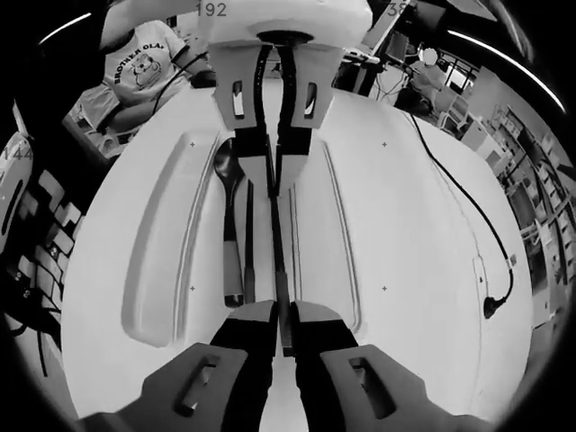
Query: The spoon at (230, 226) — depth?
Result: ~17 centimetres.
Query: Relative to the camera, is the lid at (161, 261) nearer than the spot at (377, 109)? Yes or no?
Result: Yes.
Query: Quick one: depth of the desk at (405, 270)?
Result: ~17 centimetres.
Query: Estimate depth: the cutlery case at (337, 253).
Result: ~17 centimetres.
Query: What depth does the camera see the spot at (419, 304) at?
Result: ~15 centimetres.
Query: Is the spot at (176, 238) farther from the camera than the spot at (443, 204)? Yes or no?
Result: No.
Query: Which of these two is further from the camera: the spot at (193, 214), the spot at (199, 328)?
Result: The spot at (193, 214).
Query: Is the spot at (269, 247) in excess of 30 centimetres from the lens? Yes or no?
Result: No.
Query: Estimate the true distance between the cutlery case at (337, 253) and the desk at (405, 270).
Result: ~8 centimetres.
